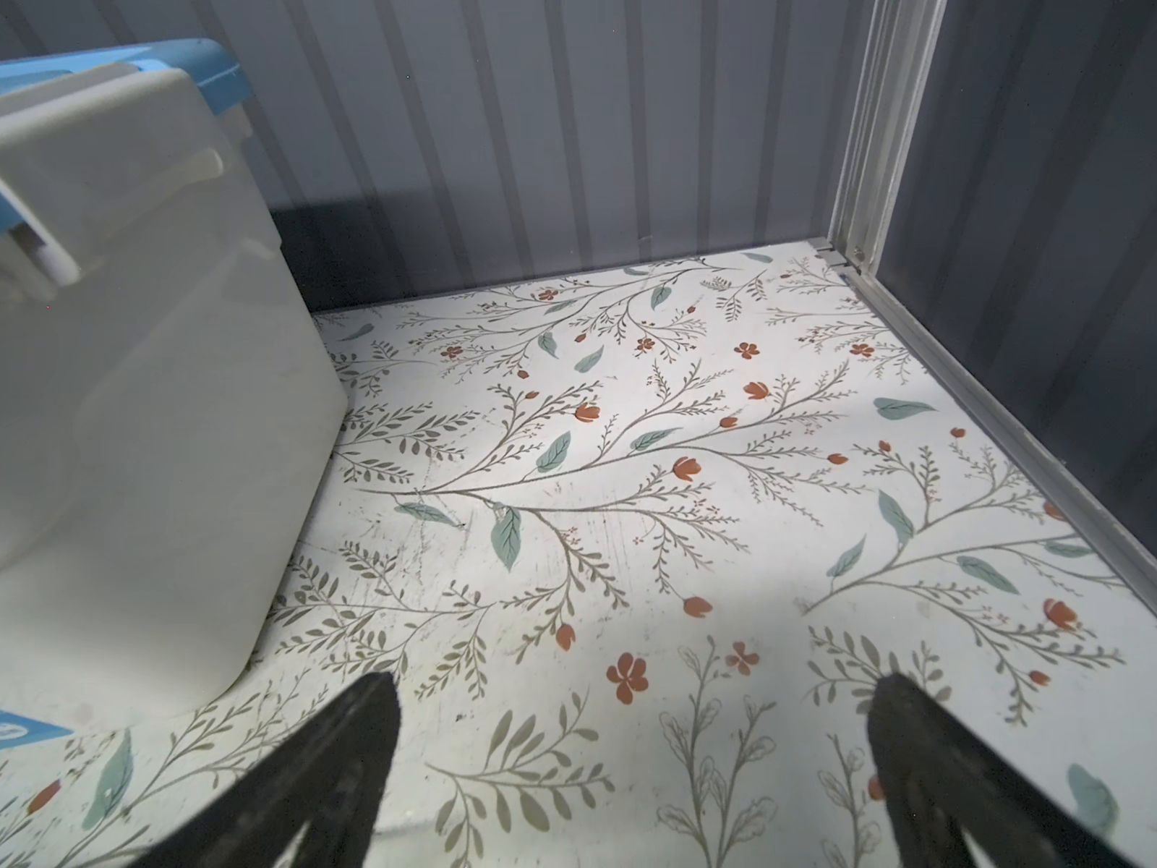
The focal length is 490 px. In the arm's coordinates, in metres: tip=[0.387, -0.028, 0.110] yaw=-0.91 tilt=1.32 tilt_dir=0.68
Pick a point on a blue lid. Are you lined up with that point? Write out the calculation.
Blue lid: at (194, 56)
Going straight down, the gripper lands at: (645, 830)
Offset right in the image ≈ -0.169 m
Offset up in the image ≈ 0.200 m
Image right, in the arm's axes = (cos(yaw), sin(yaw)) = (cos(-0.91), sin(-0.91)) = (0.614, -0.790)
Image up, in the arm's axes = (-sin(yaw), cos(yaw)) = (0.790, 0.614)
Move = offset right × image right + offset up × image up = -0.169 × (0.614, -0.790) + 0.200 × (0.790, 0.614) = (0.054, 0.256) m
Goal = tip + move = (0.387, -0.028) + (0.054, 0.256) = (0.441, 0.228) m
Distance to move = √(0.054² + 0.256²) = 0.262 m
Lined up (within 0.02 m)? 0.262 ≥ 0.02, so no
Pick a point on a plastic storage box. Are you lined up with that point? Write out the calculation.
Plastic storage box: at (155, 399)
Going straight down, the gripper lands at: (645, 830)
Offset right in the image ≈ -0.163 m
Offset up in the image ≈ 0.094 m
Image right, in the arm's axes = (cos(yaw), sin(yaw)) = (cos(-0.91), sin(-0.91)) = (0.614, -0.790)
Image up, in the arm's axes = (-sin(yaw), cos(yaw)) = (0.790, 0.614)
Move = offset right × image right + offset up × image up = -0.163 × (0.614, -0.790) + 0.094 × (0.790, 0.614) = (-0.026, 0.186) m
Goal = tip + move = (0.387, -0.028) + (-0.026, 0.186) = (0.361, 0.158) m
Distance to move = √((-0.026)² + 0.186²) = 0.188 m
Lined up (within 0.02 m)? 0.188 ≥ 0.02, so no
